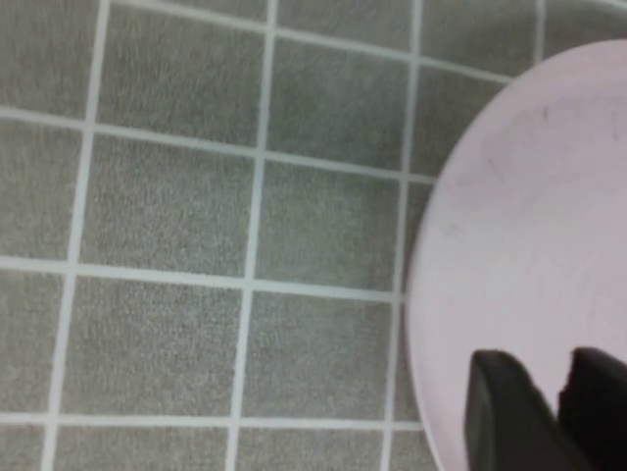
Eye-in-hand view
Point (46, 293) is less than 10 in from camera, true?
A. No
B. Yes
B.
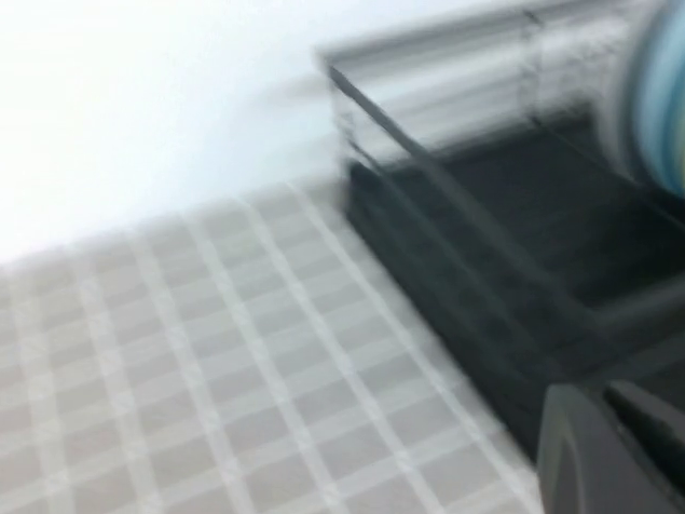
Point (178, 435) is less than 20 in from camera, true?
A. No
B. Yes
B.
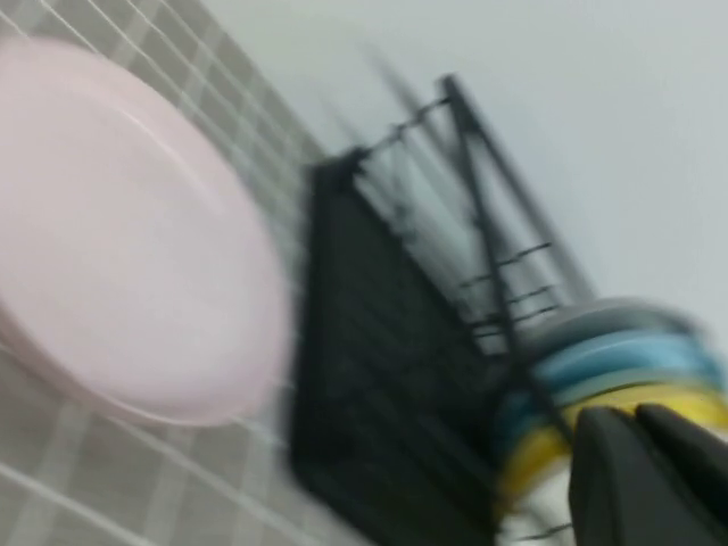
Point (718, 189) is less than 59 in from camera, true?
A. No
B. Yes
B.
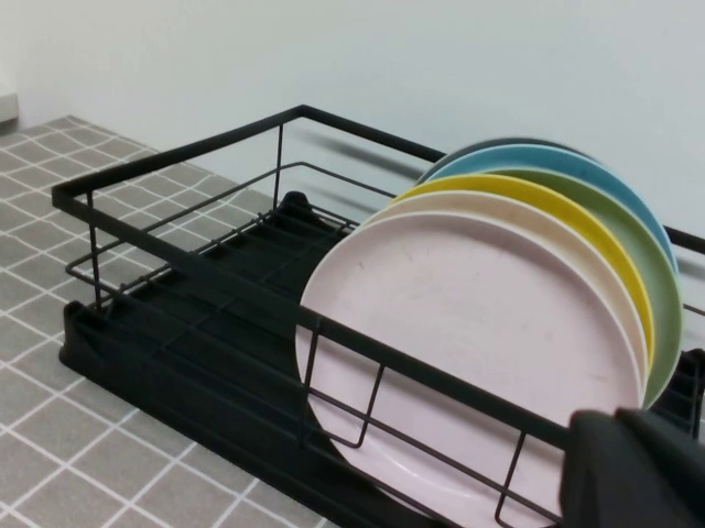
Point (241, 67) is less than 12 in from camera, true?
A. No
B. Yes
A.
